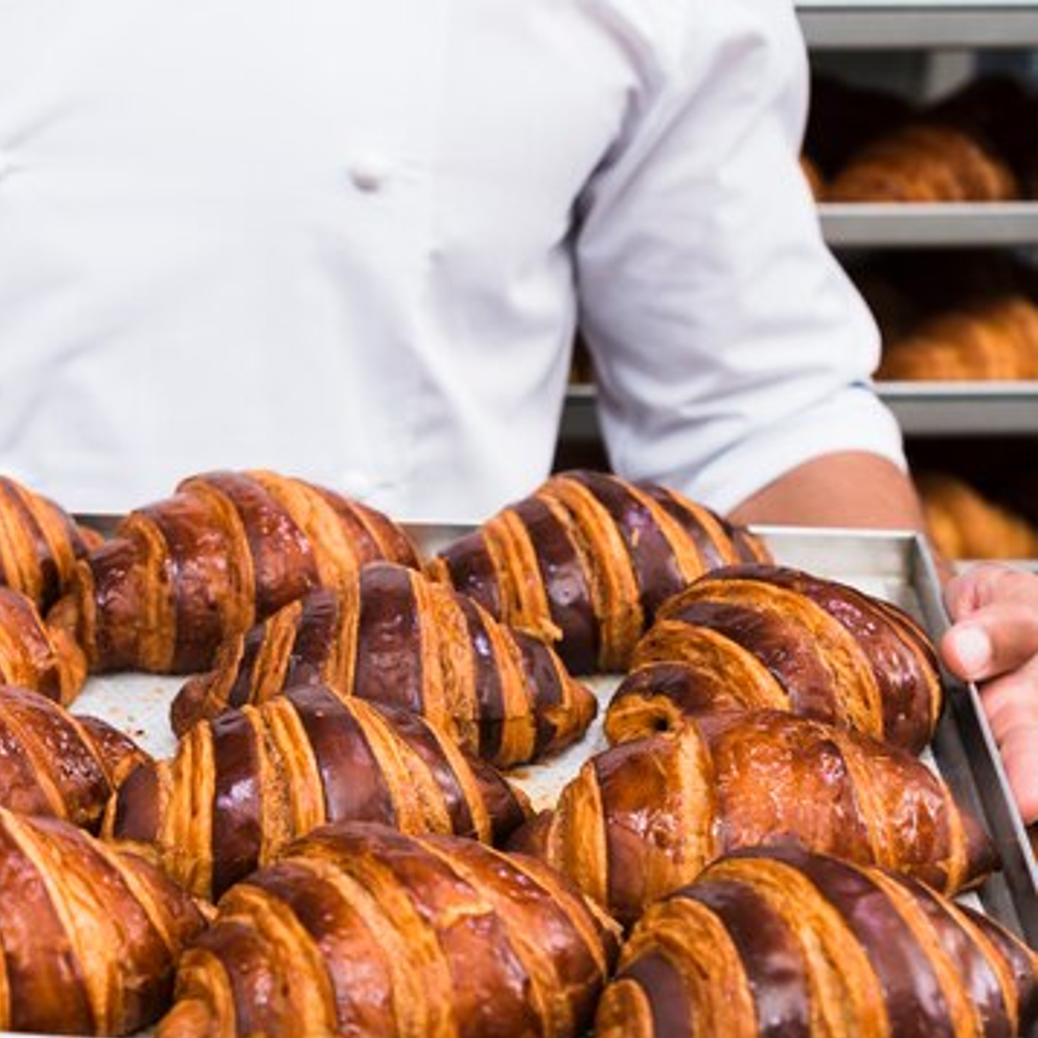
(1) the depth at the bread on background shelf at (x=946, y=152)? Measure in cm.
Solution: 181.2cm
